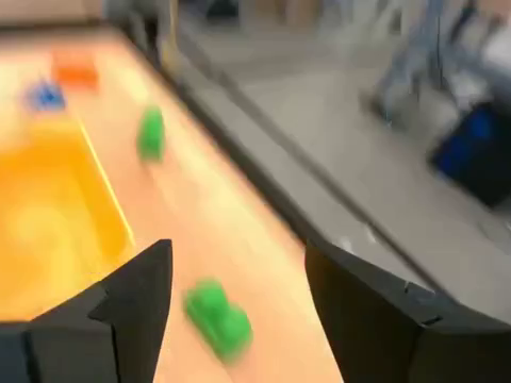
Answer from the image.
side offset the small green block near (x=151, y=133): 7.7 cm to the left
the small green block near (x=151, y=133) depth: 41.4 cm
